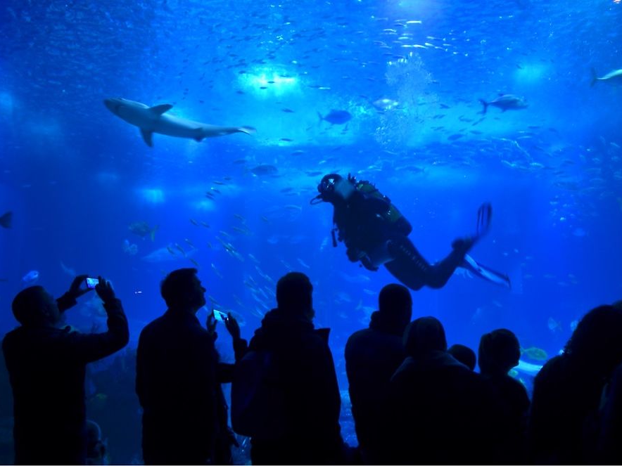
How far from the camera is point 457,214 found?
47694mm

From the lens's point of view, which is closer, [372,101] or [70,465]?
[70,465]

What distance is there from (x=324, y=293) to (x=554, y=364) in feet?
113

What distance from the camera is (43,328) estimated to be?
117 inches

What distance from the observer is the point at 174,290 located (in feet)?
10.4

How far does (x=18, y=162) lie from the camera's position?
26.7m

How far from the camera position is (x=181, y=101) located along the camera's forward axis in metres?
17.2

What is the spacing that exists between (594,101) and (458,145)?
712 cm

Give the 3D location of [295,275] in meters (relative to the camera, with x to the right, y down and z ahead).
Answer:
(-0.11, 0.31, 2.97)

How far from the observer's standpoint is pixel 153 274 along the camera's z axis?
2472 inches

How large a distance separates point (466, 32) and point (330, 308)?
2624 centimetres

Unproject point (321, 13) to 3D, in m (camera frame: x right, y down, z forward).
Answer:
(0.33, -6.45, 11.84)

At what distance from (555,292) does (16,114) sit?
216ft

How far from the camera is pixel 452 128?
827 inches

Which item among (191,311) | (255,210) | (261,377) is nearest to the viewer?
(261,377)

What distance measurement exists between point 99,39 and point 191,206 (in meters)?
28.6

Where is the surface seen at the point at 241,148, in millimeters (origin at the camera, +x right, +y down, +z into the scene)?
(-4052, -4963, 23958)

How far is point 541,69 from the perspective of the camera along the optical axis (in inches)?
597

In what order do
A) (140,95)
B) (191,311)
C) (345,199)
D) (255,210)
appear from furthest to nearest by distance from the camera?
1. (255,210)
2. (140,95)
3. (345,199)
4. (191,311)

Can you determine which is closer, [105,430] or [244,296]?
[105,430]

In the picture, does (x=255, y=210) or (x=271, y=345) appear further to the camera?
(x=255, y=210)

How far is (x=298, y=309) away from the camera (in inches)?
111

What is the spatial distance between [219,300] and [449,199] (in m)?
28.4
